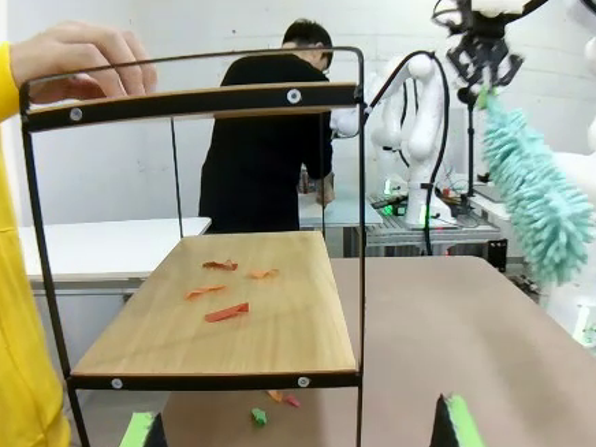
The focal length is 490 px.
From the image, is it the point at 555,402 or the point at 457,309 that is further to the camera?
the point at 457,309

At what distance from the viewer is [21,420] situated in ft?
1.556

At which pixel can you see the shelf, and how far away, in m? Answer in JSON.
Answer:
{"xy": [233, 321], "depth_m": 0.388}

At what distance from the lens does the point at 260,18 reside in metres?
3.396

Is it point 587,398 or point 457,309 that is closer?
point 587,398

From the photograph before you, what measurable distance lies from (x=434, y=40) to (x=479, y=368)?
11.030ft

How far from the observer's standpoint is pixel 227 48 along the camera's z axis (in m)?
3.417

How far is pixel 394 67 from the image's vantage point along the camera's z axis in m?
1.912

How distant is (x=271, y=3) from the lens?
337.9 cm

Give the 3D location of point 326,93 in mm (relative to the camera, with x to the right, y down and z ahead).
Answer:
(16, -74, 273)

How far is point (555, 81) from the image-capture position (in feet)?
11.474

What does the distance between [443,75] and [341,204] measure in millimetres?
749

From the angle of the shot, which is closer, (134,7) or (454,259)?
(454,259)

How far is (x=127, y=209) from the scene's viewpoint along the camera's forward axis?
9.985ft

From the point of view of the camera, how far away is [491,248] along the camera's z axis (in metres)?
2.027

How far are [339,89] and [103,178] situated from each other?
103.96 inches

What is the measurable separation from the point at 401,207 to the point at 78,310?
1.550 m

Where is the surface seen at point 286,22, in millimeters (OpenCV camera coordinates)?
(-70, -1471, 3409)
